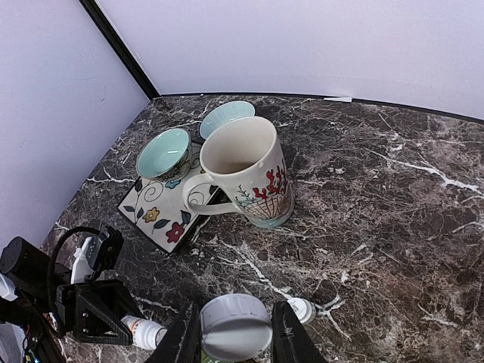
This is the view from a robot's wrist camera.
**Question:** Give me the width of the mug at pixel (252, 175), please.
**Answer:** roughly 10.7 cm

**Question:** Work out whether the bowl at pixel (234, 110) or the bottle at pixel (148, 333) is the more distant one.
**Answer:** the bowl

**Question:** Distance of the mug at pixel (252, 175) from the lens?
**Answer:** roughly 26.7 cm

